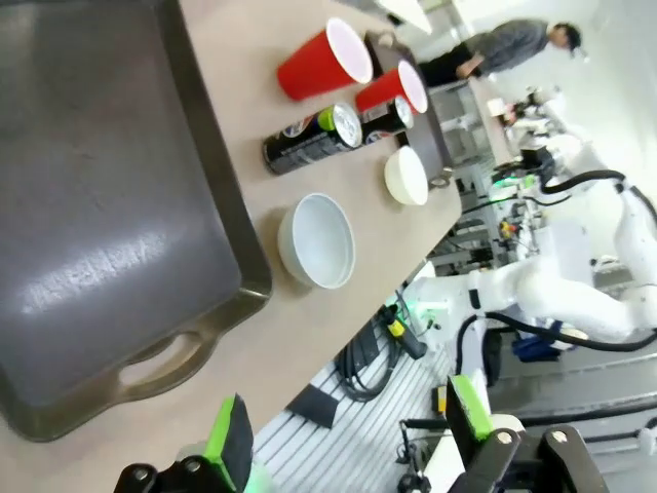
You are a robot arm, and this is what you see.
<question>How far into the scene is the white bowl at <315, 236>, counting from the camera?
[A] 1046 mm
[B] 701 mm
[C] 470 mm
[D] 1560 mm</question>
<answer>[C]</answer>
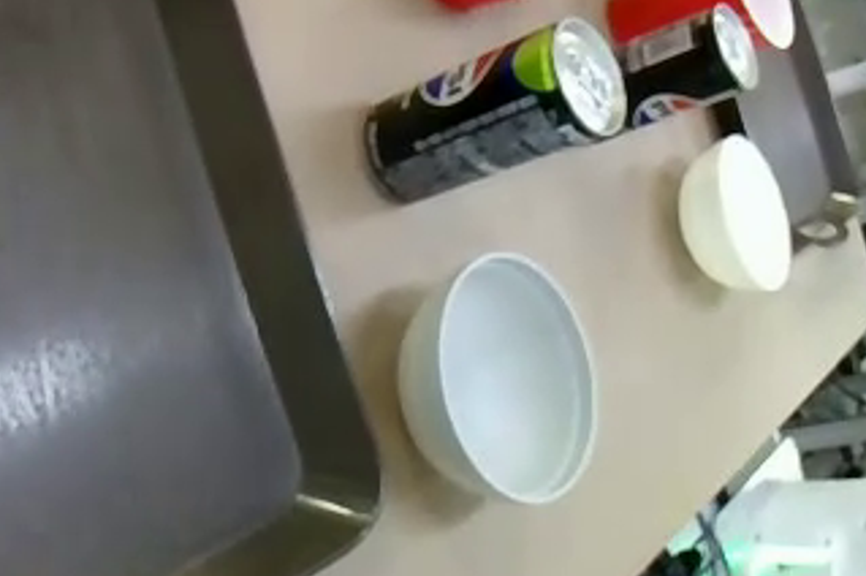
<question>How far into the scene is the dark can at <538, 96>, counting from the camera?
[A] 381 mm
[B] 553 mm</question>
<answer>[A]</answer>
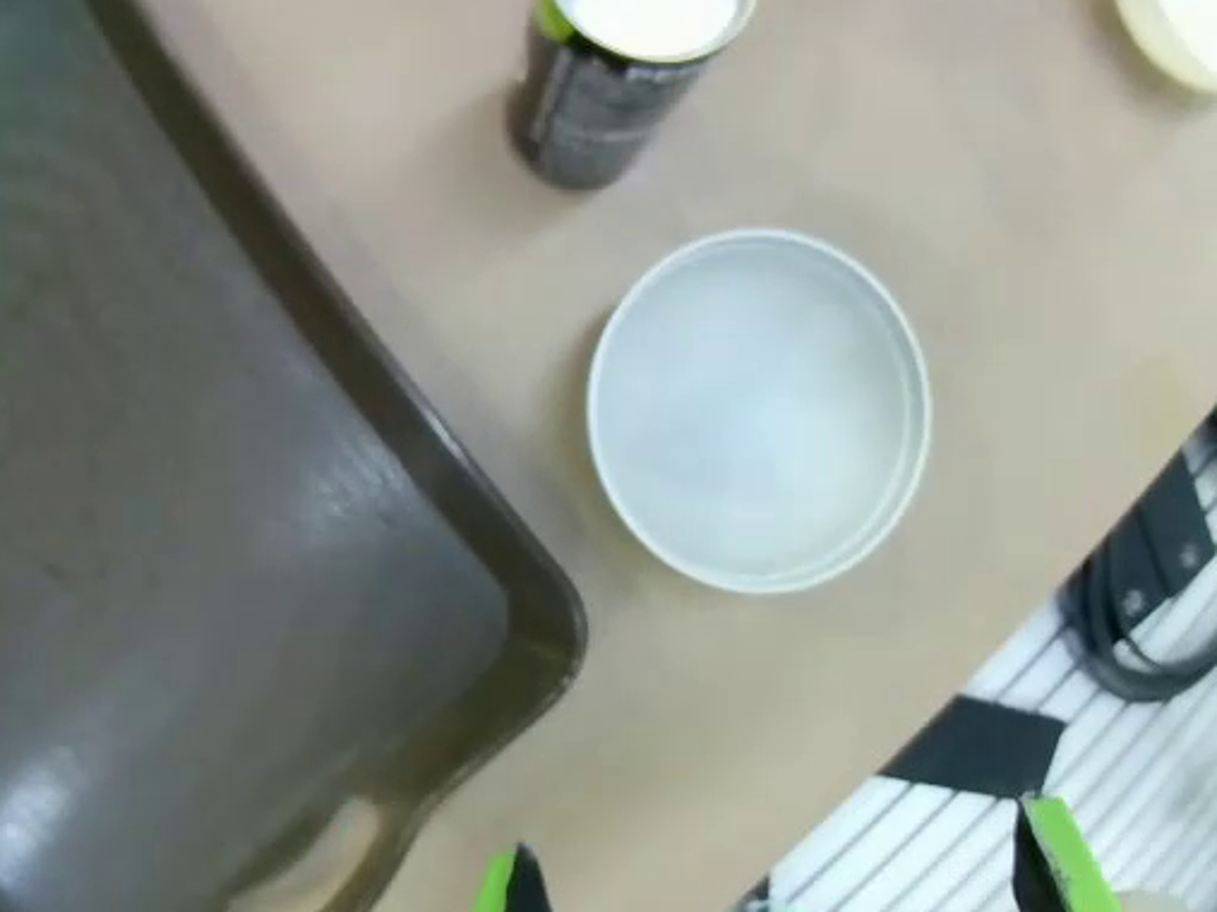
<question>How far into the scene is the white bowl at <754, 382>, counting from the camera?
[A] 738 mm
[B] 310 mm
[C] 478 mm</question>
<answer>[B]</answer>
